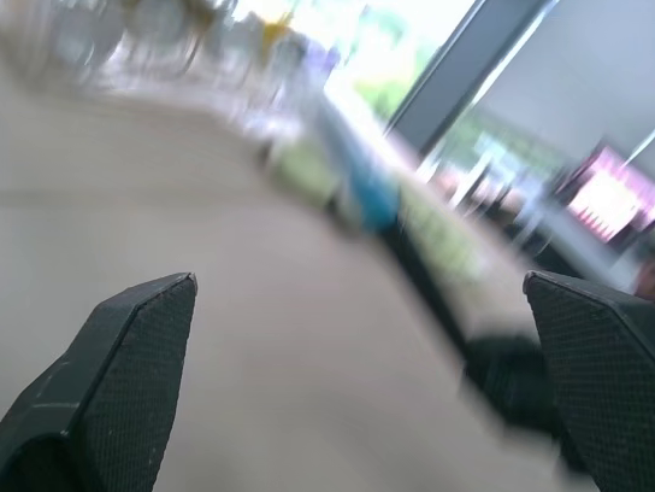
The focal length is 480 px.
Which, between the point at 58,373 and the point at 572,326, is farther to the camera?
the point at 572,326

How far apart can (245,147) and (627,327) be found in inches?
16.33

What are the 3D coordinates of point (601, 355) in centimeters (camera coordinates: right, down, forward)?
(4.4, 1.7, 7.5)

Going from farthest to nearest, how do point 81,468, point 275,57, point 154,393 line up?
point 275,57 > point 154,393 > point 81,468

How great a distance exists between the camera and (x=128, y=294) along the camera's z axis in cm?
8.3

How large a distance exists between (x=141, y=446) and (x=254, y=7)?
415 mm

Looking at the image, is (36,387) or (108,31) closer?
(36,387)

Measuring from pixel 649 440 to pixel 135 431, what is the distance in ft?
0.239

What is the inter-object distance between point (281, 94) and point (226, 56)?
8.4 centimetres

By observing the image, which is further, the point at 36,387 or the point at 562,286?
the point at 562,286

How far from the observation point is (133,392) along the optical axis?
0.069 m

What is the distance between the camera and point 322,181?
0.441m

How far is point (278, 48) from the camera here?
449mm

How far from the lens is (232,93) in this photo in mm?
448

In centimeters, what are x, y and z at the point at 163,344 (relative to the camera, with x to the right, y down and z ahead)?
(-2.9, 1.7, 8.3)

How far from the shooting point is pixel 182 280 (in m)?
0.095

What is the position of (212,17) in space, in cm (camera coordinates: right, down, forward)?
(-9.2, -18.2, 38.3)

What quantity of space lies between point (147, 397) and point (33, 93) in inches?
13.31

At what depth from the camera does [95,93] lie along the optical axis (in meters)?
0.344

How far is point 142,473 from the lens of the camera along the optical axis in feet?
0.232

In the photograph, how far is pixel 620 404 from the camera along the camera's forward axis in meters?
0.070

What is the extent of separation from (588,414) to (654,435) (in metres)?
0.015

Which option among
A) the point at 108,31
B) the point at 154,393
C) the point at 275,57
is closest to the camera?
the point at 154,393
